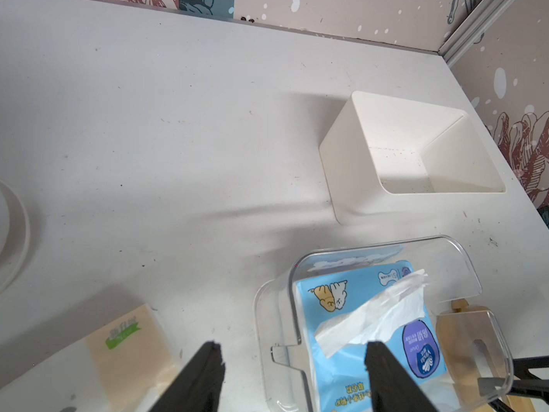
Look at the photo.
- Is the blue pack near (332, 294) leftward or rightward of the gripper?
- right
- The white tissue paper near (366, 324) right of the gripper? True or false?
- True
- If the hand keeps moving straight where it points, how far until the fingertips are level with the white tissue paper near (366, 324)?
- The white tissue paper near (366, 324) is 6.9 centimeters ahead.
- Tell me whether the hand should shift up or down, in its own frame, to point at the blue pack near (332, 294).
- In the gripper's own frame, pointing straight at the blue pack near (332, 294) requires the gripper to move down.
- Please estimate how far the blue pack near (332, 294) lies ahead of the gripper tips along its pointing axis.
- Around 10.6 centimeters forward.
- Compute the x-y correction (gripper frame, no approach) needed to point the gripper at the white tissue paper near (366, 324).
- In the gripper's own frame, pointing the fingers straight at the white tissue paper near (366, 324) calls for a shift of 5.1 centimeters right and 7.0 centimeters down.
